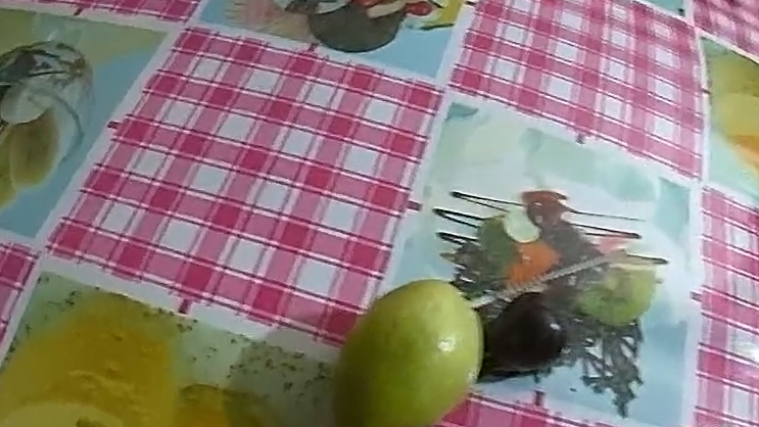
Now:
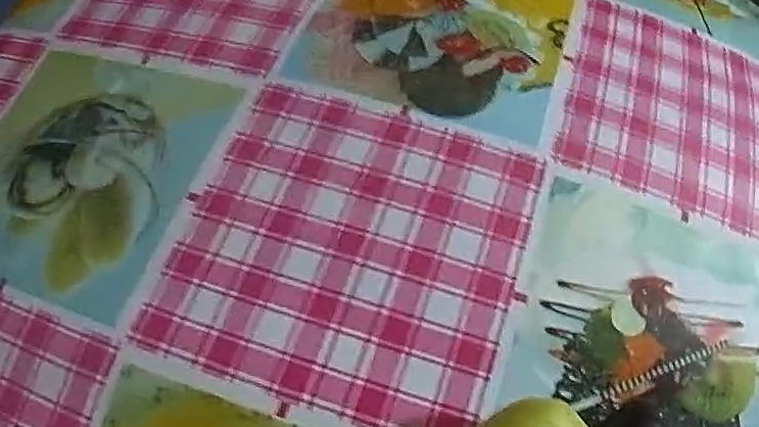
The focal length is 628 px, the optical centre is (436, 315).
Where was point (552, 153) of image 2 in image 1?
[449, 82]
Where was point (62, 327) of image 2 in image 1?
out of view
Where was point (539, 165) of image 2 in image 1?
[437, 93]
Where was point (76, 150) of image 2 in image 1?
[10, 91]
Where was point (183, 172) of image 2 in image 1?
[106, 104]
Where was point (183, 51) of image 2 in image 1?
[112, 3]
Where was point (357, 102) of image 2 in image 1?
[268, 41]
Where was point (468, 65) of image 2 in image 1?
[373, 9]
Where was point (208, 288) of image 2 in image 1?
[122, 202]
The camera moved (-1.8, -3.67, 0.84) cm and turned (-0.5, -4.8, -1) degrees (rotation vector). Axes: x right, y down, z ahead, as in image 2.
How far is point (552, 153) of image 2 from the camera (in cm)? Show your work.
Match in image 1: (449, 82)
Lens distortion: too large to triangulate
Depth ~ 25.0 cm
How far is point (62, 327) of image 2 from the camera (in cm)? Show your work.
Match in image 1: out of view, so can't triangulate
Depth ~ 19.8 cm
